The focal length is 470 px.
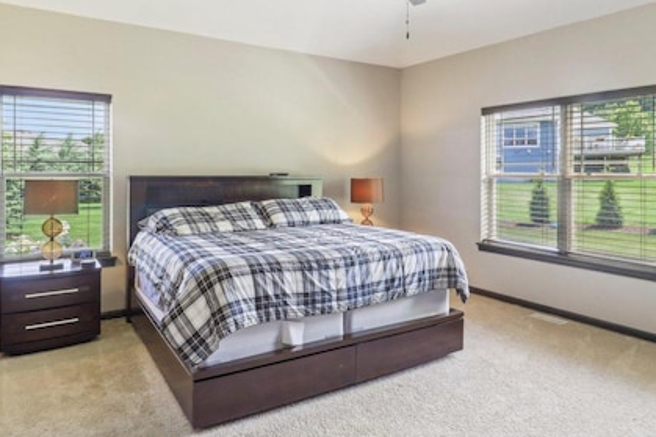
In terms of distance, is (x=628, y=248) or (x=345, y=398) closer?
(x=345, y=398)

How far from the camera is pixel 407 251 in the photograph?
327 cm

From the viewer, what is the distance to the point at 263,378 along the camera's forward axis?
2.75 metres

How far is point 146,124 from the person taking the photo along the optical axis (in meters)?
4.40

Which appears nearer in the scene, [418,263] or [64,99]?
[418,263]

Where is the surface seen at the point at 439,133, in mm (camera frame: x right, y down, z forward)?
(1331, -1019, 5522)

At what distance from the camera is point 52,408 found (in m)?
2.86

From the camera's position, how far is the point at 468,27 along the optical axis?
177 inches

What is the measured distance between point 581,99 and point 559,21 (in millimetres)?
743

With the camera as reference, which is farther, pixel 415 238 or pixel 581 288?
pixel 581 288

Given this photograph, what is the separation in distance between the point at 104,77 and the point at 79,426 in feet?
9.46

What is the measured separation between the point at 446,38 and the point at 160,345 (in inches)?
156

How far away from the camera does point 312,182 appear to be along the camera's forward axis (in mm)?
5184

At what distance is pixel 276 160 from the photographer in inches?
204

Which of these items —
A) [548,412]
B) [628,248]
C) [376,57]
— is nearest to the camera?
[548,412]

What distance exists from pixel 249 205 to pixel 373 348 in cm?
195

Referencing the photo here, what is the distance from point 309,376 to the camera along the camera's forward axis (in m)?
2.91

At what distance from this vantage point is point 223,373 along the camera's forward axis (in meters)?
2.64

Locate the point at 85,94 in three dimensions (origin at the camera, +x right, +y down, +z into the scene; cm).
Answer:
(-211, -109, 411)

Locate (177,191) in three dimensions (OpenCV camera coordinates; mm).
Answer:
(-1411, -265, 4492)

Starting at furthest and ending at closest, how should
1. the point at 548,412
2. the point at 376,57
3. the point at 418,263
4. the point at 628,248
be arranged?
the point at 376,57, the point at 628,248, the point at 418,263, the point at 548,412

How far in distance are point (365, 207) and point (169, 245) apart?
261 centimetres

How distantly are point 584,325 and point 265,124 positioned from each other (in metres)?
3.64
